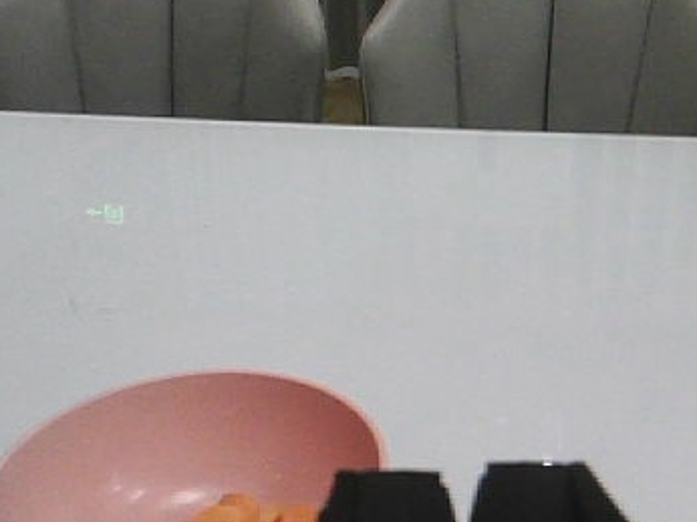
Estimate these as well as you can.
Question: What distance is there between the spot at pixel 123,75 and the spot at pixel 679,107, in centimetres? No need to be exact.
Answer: 77 centimetres

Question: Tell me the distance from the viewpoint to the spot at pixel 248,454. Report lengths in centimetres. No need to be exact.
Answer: 40 centimetres

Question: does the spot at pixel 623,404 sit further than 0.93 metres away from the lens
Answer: No

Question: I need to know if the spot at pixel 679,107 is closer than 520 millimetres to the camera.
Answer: No

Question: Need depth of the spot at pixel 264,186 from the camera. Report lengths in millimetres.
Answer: 776 millimetres

